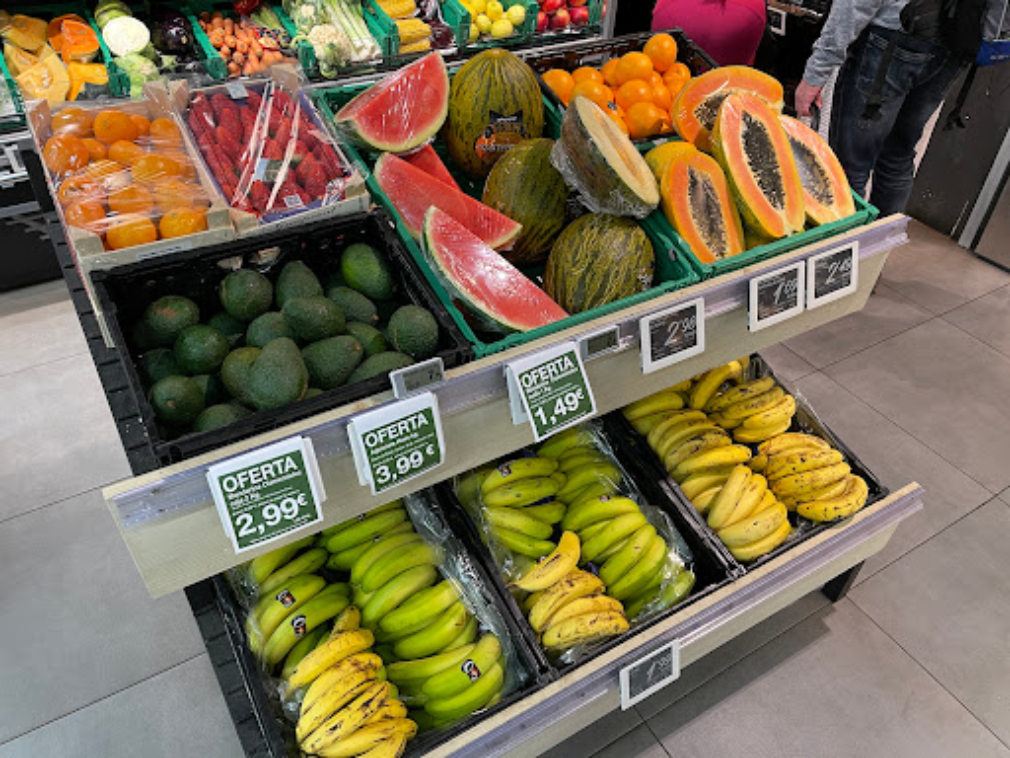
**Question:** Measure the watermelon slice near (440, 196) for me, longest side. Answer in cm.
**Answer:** 27.4 cm

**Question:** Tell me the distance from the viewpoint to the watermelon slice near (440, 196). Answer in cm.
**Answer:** 183.5 cm

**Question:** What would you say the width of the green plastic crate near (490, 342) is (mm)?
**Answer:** 407 mm

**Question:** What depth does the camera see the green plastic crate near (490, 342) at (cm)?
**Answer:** 170.1 cm

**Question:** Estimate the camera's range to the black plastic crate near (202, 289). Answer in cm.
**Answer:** 162.2 cm

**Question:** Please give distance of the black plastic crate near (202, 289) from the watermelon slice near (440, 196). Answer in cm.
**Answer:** 45.0 cm

